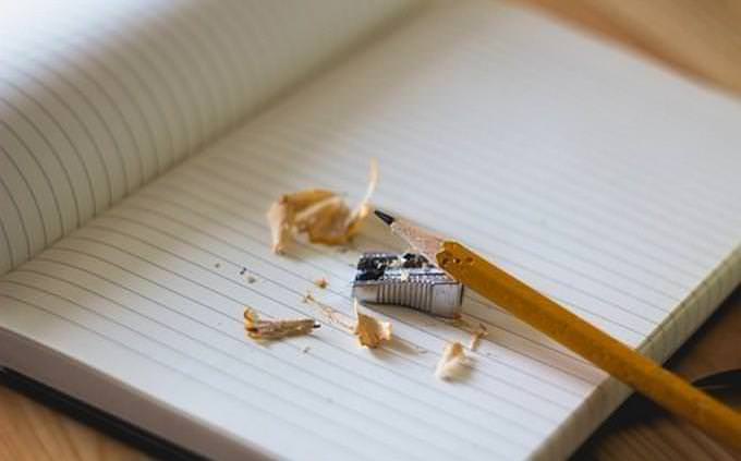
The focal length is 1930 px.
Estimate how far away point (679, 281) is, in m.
0.447
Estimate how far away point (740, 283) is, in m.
0.463
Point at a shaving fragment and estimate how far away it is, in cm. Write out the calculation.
Location: (318, 216)
Endpoints: (270, 229), (368, 202)
Apparent size = √((368 − 270)² + (229 − 202)²) = 102 px
Actual size ≈ 2.4 cm
Distance from the camera = focal length × actual size / apparent size = 1930 × 2.4 / 102 = 45.4 cm
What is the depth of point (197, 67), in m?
0.477
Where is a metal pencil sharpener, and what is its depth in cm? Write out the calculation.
Location: (407, 283)
Endpoints: (357, 270), (462, 298)
Apparent size = √((462 − 357)² + (298 − 270)²) = 109 px
Actual size ≈ 2.4 cm
Distance from the camera = focal length × actual size / apparent size = 1930 × 2.4 / 109 = 42.5 cm
